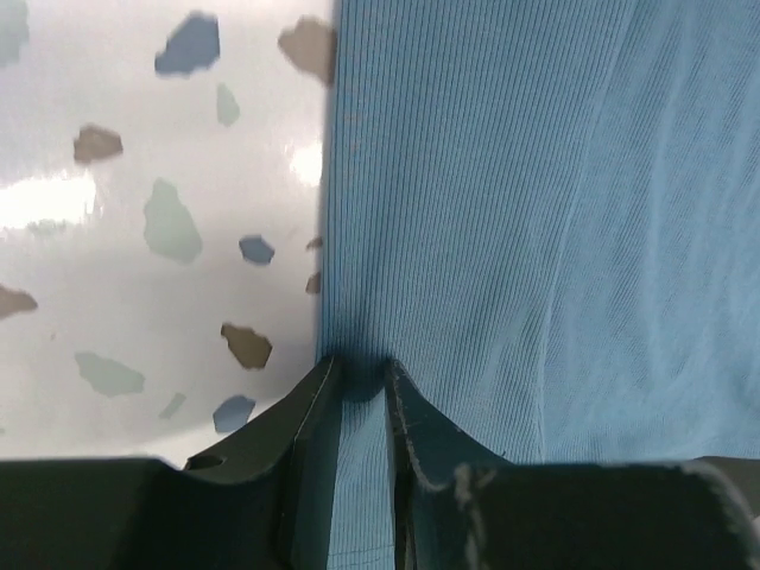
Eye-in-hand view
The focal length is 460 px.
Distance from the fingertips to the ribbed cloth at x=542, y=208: 3.1 inches.
